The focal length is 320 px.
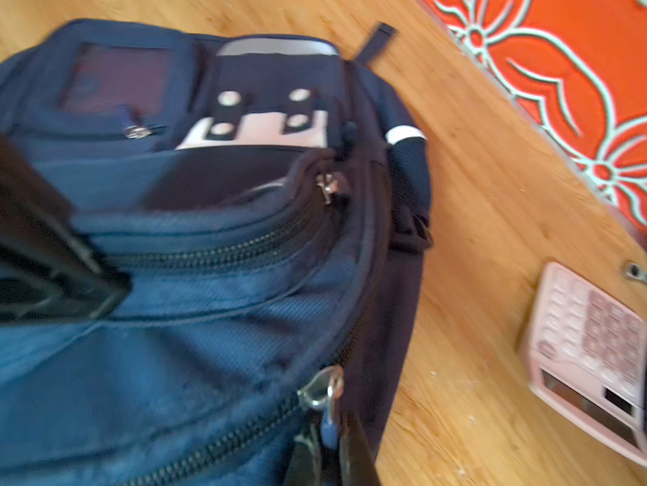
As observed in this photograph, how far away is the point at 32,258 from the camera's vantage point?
7.2 centimetres

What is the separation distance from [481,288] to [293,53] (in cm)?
29.2

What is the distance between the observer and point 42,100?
27.2 centimetres

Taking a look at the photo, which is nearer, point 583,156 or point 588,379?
point 588,379

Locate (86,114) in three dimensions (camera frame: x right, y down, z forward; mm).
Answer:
(-195, -99, 265)

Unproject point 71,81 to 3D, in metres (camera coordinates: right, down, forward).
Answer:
(-0.220, -0.132, 0.283)

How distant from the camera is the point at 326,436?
0.08 meters

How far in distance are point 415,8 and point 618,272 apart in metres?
0.41

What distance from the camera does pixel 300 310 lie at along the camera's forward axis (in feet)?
0.39

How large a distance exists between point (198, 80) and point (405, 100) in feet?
0.78

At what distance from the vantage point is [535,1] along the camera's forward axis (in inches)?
14.12

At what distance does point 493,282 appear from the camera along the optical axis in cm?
33.3

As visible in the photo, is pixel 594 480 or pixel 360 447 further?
pixel 594 480

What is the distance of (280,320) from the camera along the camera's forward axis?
0.12 m

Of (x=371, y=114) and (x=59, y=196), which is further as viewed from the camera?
(x=371, y=114)

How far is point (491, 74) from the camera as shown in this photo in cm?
44.2

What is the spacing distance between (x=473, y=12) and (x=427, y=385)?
442mm

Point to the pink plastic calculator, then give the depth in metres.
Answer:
[588, 362], 0.295 metres
